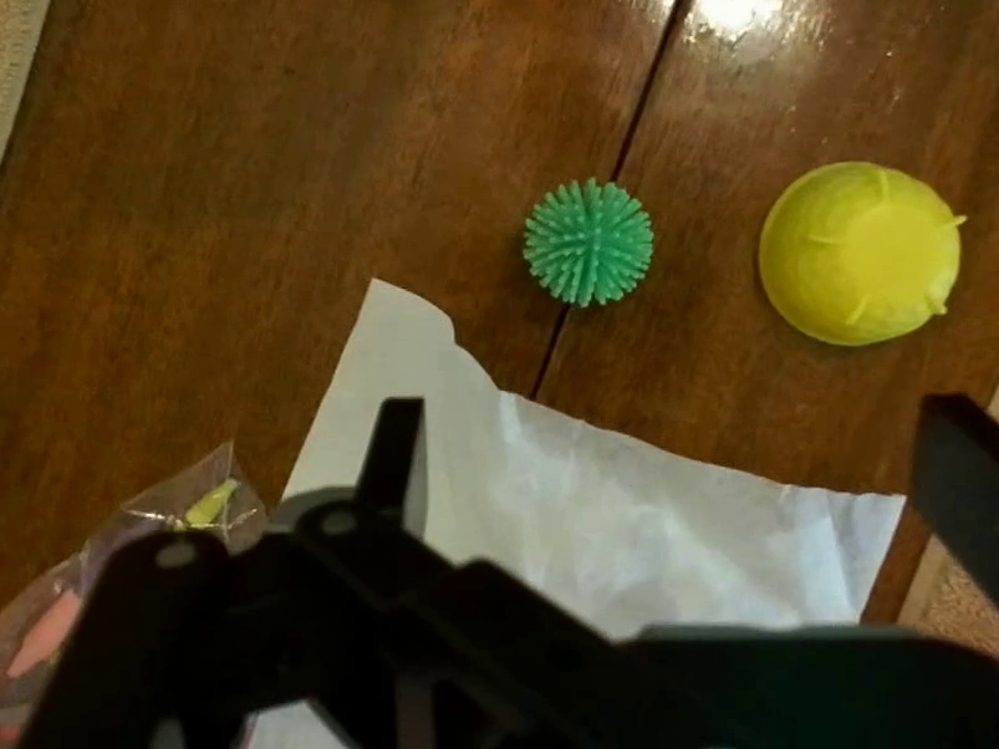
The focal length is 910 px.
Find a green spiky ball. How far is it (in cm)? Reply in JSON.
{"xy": [589, 244], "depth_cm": 26.2}
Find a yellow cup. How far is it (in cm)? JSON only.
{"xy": [861, 254], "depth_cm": 25.7}
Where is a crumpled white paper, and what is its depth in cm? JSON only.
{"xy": [623, 513], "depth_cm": 26.9}
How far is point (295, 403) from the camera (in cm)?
30.0
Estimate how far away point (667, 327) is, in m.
0.29
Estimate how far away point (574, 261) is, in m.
0.27
